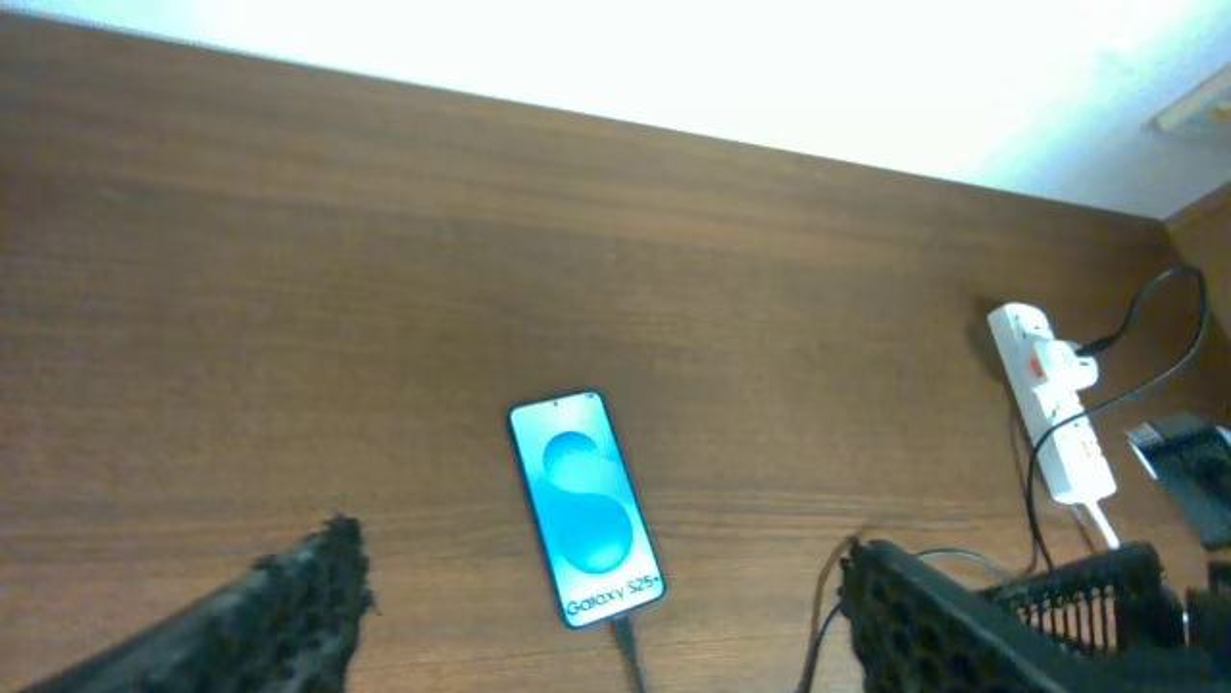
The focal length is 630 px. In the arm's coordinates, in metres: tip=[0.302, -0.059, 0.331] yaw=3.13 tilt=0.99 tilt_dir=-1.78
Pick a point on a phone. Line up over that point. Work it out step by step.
Phone: at (601, 555)
Going straight down, the gripper lands at: (451, 657)
Gap right in the image ≈ 0.093 m
Gap up in the image ≈ 0.066 m
Image right, in the arm's axes = (cos(yaw), sin(yaw)) = (cos(3.13), sin(3.13)) = (-1.000, 0.012)
Image up, in the arm's axes = (-sin(yaw), cos(yaw)) = (-0.012, -1.000)
Move = gap right × image right + gap up × image up = 0.093 × (-1.000, 0.012) + 0.066 × (-0.012, -1.000) = (-0.094, -0.065) m
Target = tip + move = (0.302, -0.059) + (-0.094, -0.065) = (0.208, -0.124) m
Length of the move = √((-0.094)² + (-0.065)²) = 0.114 m
Lined up before the move (within 0.02 m)? 0.114 ≥ 0.02, so no
